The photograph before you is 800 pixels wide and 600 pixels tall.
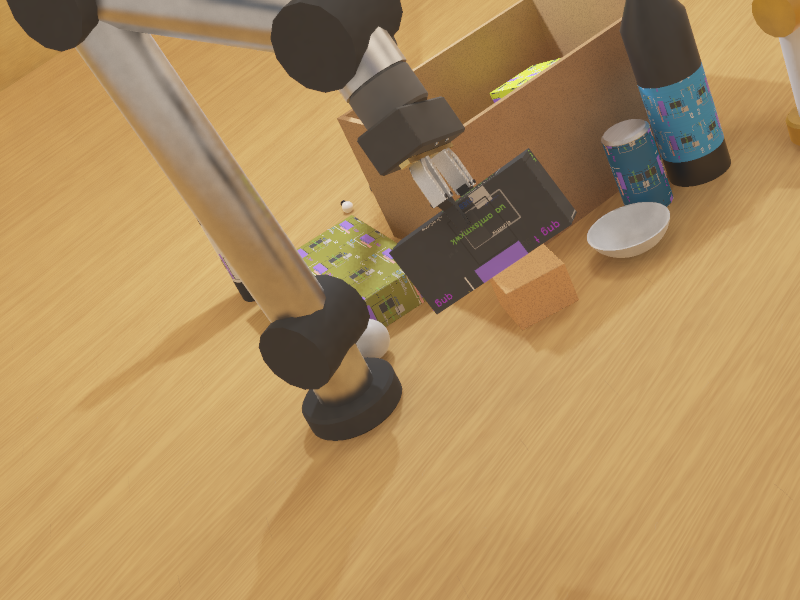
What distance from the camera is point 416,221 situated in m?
1.67

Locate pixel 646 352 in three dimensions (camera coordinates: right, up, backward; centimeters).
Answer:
(28.2, -6.0, -126.6)

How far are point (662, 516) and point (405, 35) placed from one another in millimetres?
1858

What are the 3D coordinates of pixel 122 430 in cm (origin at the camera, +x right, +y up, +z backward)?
(-40.7, -19.2, -162.6)

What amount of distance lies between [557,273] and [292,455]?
403mm

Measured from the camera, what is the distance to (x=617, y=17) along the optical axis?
1.64m

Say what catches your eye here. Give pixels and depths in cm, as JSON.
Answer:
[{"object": "can", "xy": [636, 163], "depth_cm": 146.5}]

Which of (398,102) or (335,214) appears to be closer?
(398,102)

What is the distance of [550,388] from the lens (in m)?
1.28

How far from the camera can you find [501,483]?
1182 millimetres

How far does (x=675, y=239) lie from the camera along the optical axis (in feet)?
4.71

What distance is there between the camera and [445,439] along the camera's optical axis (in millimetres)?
1286

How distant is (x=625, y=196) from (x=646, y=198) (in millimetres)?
30

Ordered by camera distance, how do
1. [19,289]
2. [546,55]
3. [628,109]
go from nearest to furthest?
[628,109] < [546,55] < [19,289]

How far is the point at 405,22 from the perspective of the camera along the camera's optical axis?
9.112 feet

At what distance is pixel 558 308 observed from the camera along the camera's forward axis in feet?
4.62

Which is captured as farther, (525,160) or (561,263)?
(561,263)

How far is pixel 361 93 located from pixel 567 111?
0.50 m
